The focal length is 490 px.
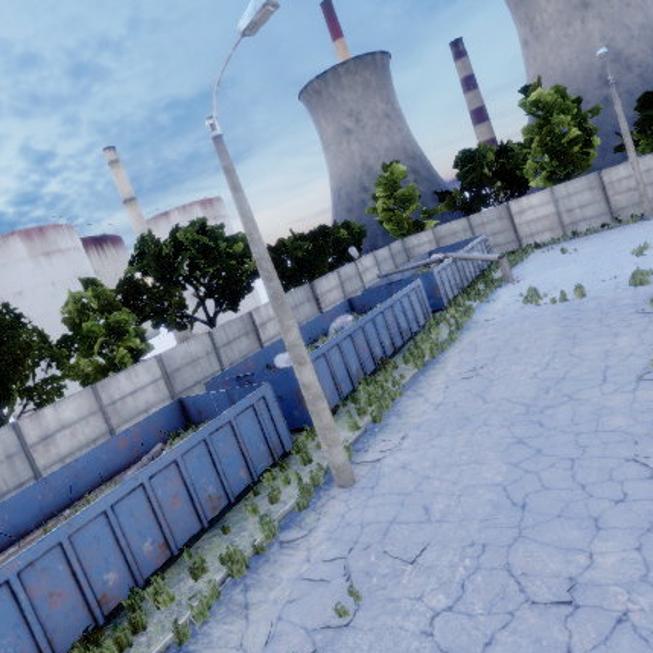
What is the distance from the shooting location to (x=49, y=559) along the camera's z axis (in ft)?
28.1

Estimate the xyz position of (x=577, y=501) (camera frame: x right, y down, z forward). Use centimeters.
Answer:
(416, 293, 872)

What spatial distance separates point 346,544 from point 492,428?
4.81 metres

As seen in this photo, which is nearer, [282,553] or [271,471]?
[282,553]

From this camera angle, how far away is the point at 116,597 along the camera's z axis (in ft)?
31.1

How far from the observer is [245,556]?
31.8 feet

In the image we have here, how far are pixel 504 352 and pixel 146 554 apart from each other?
12.7m

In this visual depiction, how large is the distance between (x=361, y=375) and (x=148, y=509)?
998 cm

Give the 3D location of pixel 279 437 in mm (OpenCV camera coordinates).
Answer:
(-1450, 3255, 14278)

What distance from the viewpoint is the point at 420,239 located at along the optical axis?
134 ft

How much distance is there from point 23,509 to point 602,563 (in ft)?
41.7

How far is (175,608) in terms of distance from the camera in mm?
9250

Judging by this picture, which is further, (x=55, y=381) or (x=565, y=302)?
(x=565, y=302)

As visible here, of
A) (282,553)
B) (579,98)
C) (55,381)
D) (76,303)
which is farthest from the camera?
(579,98)

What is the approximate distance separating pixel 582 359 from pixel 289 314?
8688 millimetres

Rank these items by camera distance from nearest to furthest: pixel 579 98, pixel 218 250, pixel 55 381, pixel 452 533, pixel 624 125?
pixel 452 533 → pixel 55 381 → pixel 218 250 → pixel 624 125 → pixel 579 98

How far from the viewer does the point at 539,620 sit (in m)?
6.71

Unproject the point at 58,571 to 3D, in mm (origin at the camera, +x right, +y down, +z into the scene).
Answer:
(-4999, 4553, 8674)

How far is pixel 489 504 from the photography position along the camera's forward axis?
9381 mm

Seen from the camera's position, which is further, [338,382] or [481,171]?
[481,171]

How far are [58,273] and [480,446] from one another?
46792mm

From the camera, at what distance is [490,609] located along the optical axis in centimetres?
709

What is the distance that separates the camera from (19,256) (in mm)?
43930
